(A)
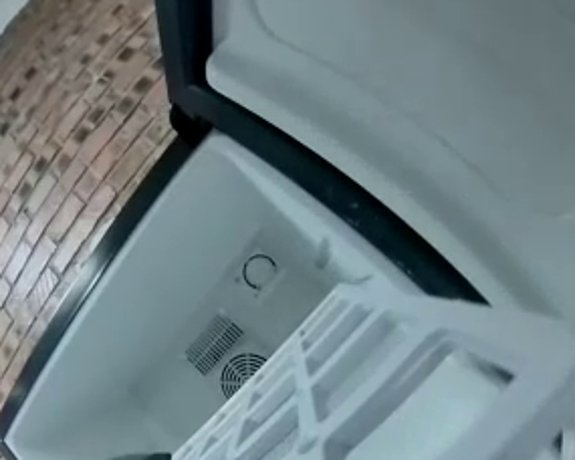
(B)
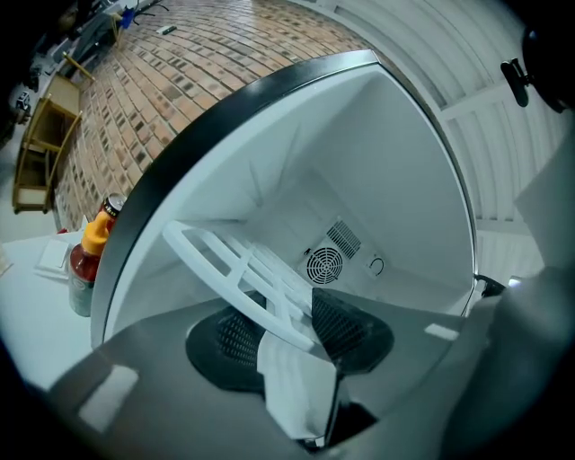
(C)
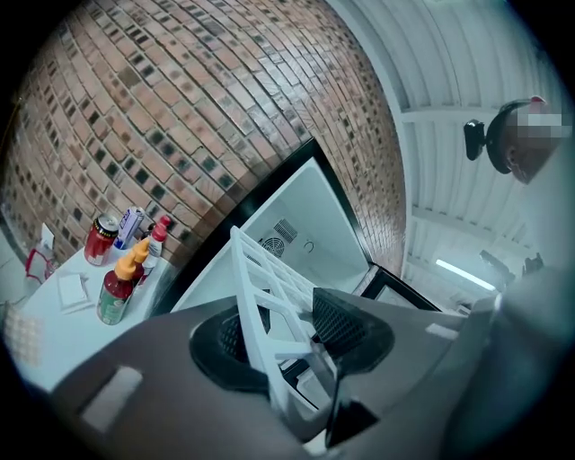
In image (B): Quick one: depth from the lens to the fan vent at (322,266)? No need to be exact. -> 0.27 m, roughly.
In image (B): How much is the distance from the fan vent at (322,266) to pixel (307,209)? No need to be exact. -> ~0.12 m
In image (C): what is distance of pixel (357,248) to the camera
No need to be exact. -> It's roughly 0.31 m from the lens.
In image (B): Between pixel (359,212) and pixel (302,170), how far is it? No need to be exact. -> I'd say 0.15 m.
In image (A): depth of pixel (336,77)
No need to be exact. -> It's roughly 0.13 m from the lens.
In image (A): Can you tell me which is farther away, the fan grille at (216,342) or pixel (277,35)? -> The fan grille at (216,342) is the farther one.
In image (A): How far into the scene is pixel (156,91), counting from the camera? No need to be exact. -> Pixel (156,91) sits about 0.66 m away.
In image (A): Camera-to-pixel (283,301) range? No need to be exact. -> Approximately 0.40 m.
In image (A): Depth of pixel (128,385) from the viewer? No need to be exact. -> Somewhere near 0.38 m.
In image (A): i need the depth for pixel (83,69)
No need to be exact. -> 0.70 m from the camera.
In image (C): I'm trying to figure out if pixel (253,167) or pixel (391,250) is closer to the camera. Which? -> Should be pixel (253,167).
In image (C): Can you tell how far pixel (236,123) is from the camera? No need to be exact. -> Depth: 0.38 m.
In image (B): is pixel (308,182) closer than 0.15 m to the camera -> No
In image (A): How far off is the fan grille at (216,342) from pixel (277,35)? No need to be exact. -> approx 0.37 m
